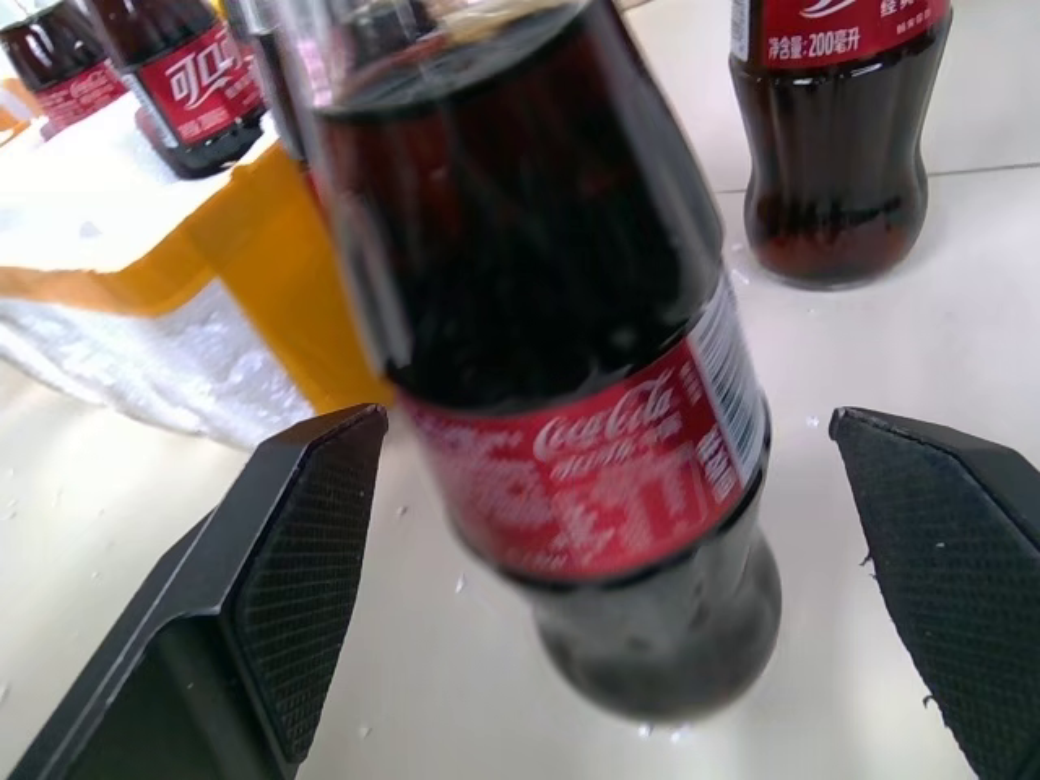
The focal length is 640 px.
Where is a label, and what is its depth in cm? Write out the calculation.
Pixel: (810, 33)
Edges: (762, 34), (917, 34)
Size in pixels = 917 - 762 = 155 px
True size: about 3.9 cm
Distance = focal length * true size / size in pixels = 640 * 3.9 / 155 = 16.1 cm
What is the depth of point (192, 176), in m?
0.276
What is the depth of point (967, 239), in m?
0.219
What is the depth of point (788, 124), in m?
0.187
